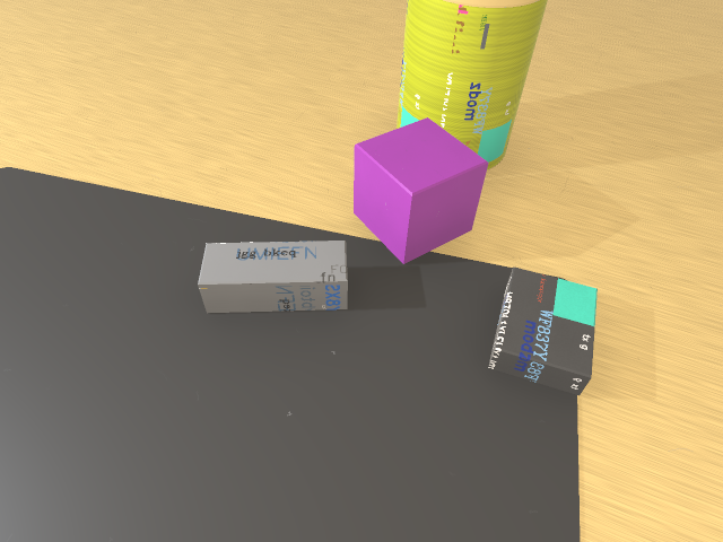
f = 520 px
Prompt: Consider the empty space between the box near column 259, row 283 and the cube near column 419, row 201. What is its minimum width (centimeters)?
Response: 2.8

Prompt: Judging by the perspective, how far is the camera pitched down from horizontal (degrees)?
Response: 48

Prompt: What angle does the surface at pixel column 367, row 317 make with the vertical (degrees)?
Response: 90

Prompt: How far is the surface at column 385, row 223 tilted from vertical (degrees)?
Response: 0

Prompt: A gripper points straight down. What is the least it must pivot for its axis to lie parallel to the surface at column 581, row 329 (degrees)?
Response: 90

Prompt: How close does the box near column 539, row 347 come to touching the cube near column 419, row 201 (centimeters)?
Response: 4.1

